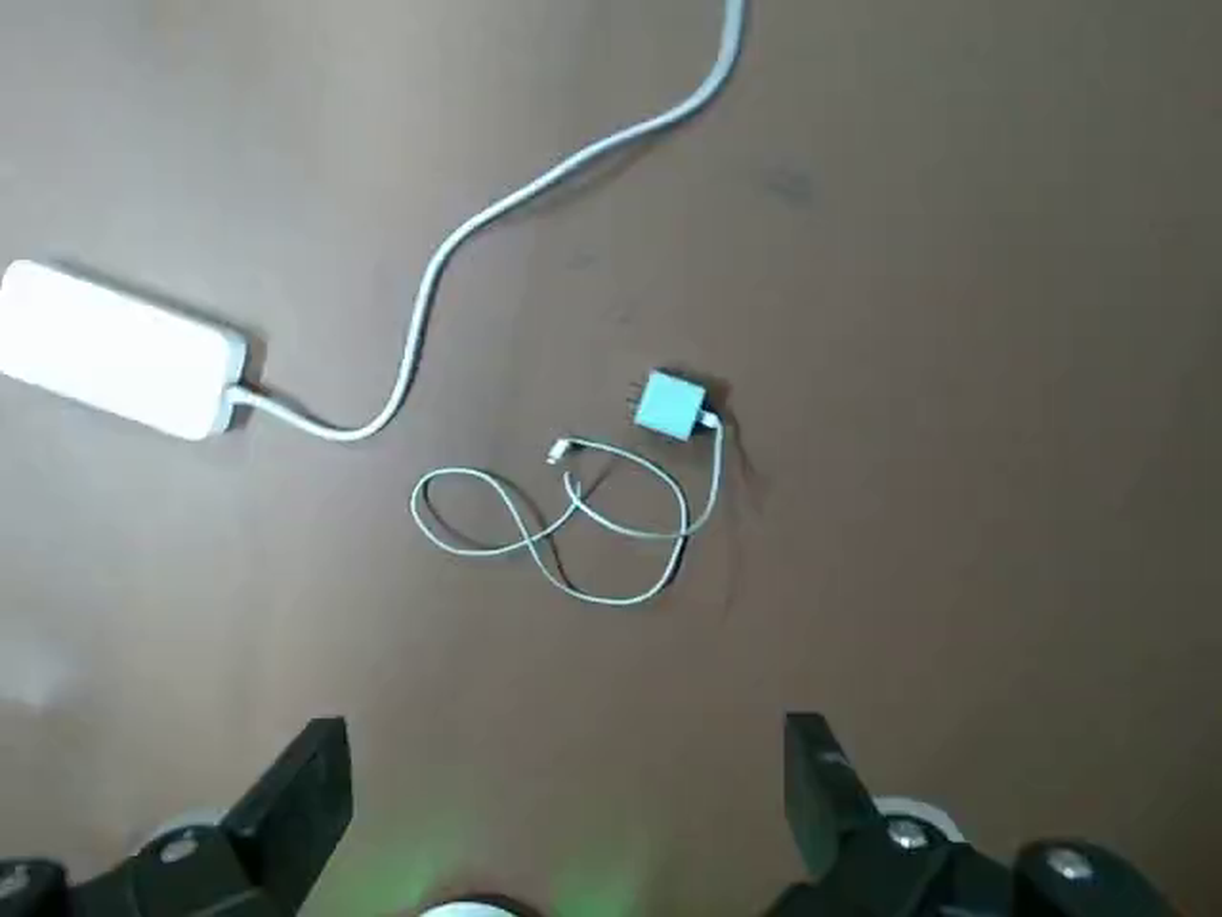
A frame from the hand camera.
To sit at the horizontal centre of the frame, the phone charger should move right.
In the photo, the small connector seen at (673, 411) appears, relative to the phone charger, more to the right.
